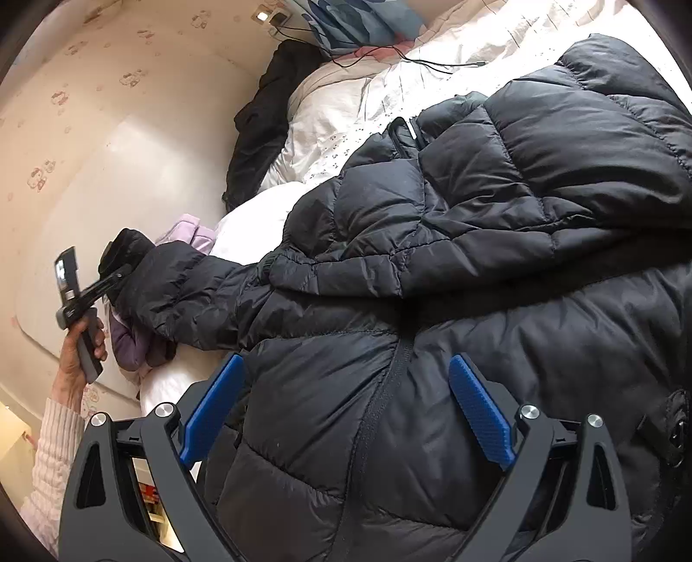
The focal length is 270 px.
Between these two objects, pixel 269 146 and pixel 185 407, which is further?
pixel 269 146

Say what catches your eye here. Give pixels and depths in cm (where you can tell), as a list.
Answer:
- zip [389,376]
- black puffer coat [497,241]
- bed [346,108]: 50.6 cm

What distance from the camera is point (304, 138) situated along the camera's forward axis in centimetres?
56.6

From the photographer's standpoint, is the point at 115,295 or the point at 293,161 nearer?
the point at 115,295

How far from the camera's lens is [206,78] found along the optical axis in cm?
75.8

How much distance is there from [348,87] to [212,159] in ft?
1.849

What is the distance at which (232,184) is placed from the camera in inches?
26.19

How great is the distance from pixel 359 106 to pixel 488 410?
1.990 ft

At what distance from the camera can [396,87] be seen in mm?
434

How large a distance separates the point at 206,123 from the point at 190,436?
3.557 ft

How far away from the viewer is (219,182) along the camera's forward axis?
81.8 cm

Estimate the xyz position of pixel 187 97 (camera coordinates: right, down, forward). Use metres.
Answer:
(-0.614, -0.736, 0.719)

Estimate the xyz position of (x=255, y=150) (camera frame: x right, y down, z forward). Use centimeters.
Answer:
(-24.7, -37.4, 64.9)

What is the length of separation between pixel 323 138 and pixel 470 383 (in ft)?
1.902

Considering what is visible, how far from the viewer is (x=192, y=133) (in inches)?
29.36

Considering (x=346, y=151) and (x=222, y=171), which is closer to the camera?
(x=346, y=151)

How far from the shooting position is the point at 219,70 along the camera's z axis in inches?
31.21

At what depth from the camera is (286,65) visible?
2.076ft
